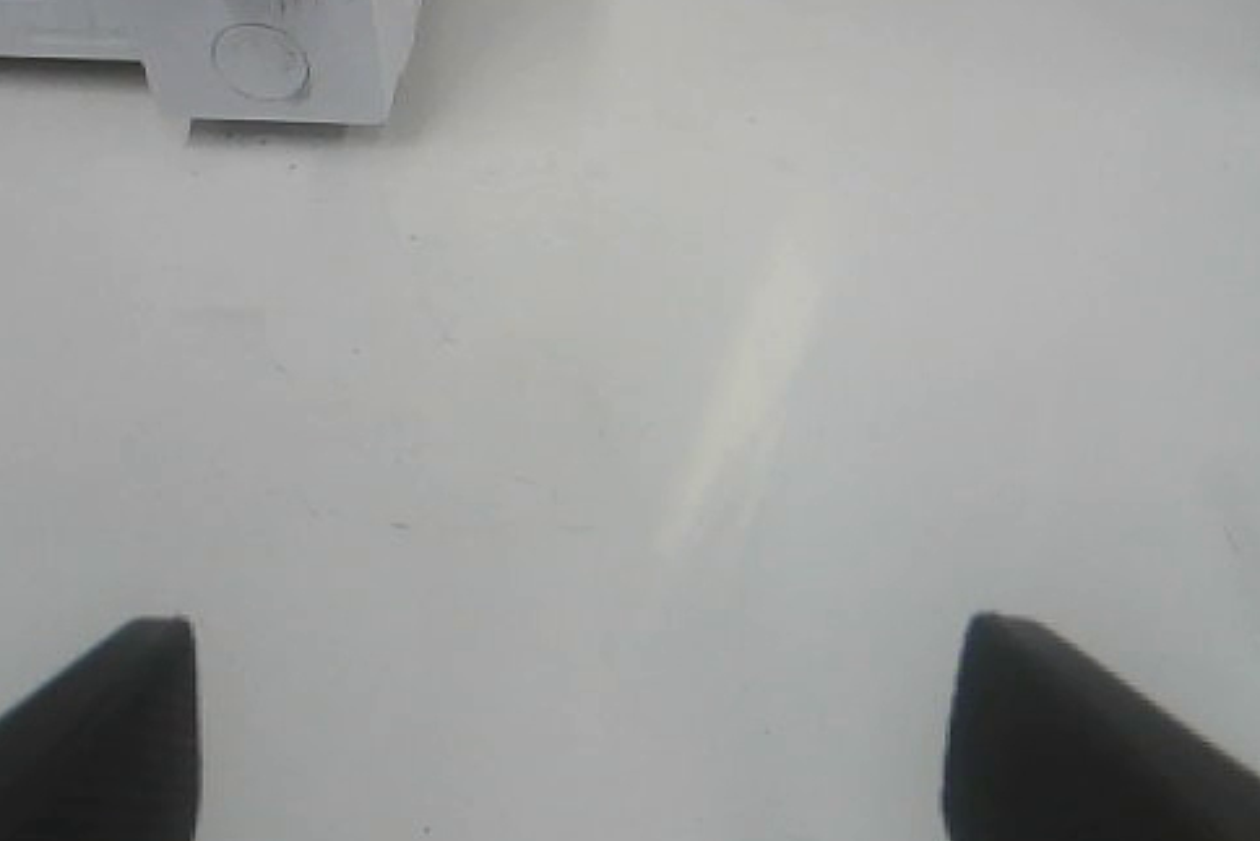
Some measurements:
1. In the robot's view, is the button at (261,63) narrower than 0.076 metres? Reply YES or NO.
YES
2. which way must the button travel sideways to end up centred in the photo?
Right
